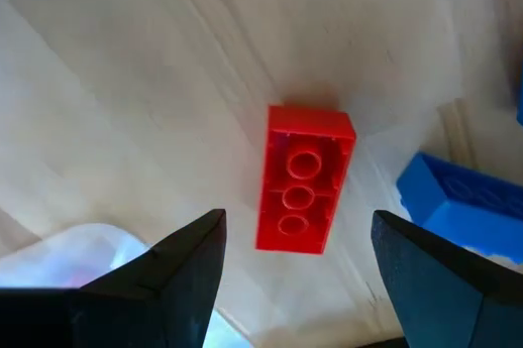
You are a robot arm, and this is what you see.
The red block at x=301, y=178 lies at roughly 12.7 cm from the camera.
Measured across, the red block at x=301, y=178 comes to 3.1 cm.
